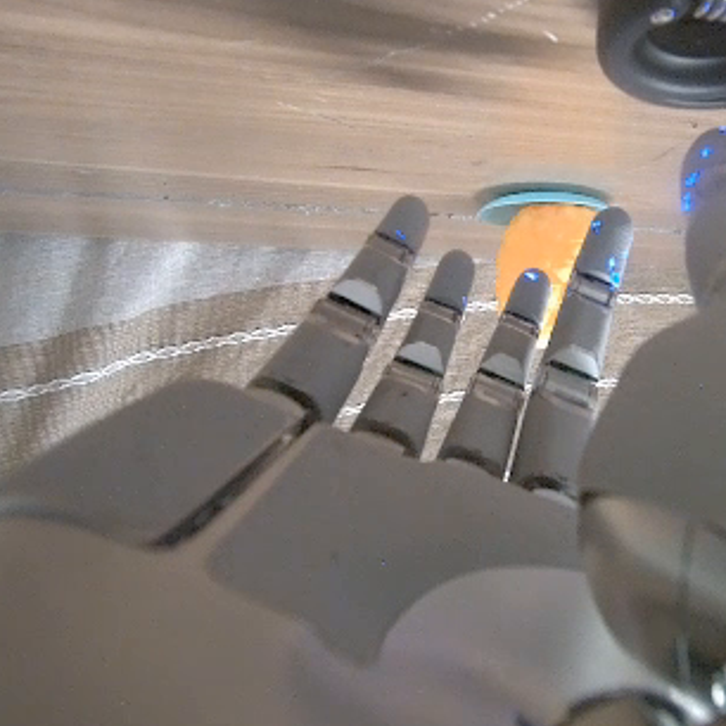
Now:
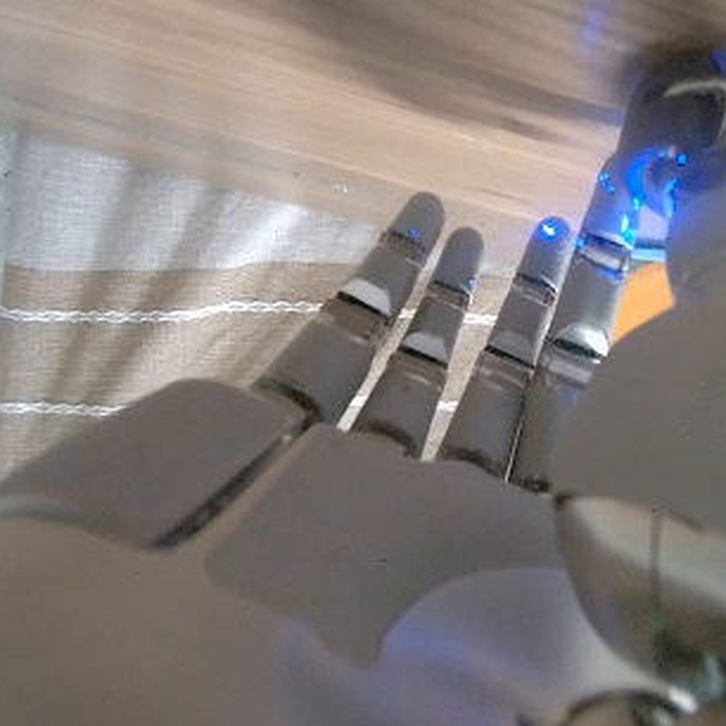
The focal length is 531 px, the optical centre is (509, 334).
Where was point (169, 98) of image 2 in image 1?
[11, 133]
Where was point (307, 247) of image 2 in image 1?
[206, 282]
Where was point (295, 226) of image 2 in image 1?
[190, 263]
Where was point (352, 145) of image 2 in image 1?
[206, 146]
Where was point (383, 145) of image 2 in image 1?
[234, 138]
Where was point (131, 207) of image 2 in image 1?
[8, 279]
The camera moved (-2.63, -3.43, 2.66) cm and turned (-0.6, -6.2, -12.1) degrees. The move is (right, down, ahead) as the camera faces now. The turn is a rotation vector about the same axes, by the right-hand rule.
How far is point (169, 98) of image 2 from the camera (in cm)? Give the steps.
Match in image 1: (11, 133)
Lens distortion: small, but non-square pixels can throw off triangulation
Estimated depth ≈ 25.8 cm
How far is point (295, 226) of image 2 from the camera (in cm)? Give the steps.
Match in image 1: (190, 263)
Lens distortion: small, but non-square pixels can throw off triangulation
Estimated depth ≈ 63.8 cm
